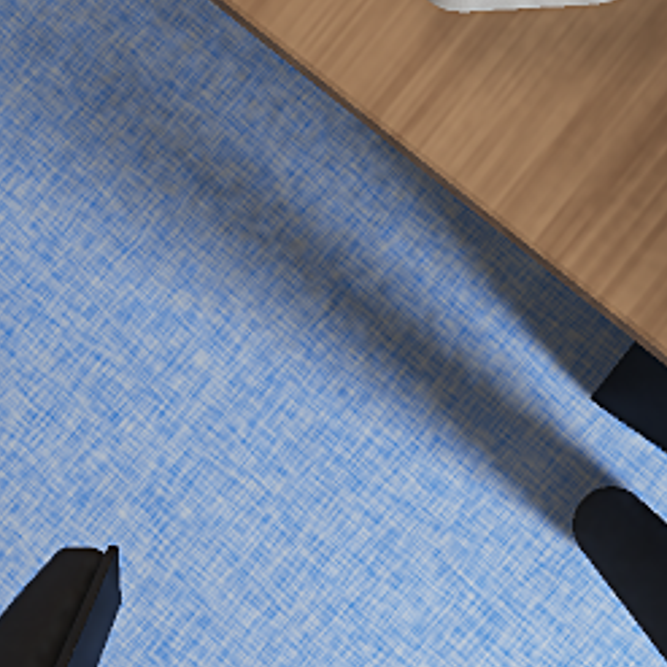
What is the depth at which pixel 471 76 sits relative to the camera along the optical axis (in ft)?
1.043

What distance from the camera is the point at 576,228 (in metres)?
0.325

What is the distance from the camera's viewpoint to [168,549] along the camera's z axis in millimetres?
1102

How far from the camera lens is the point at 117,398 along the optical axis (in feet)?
3.542
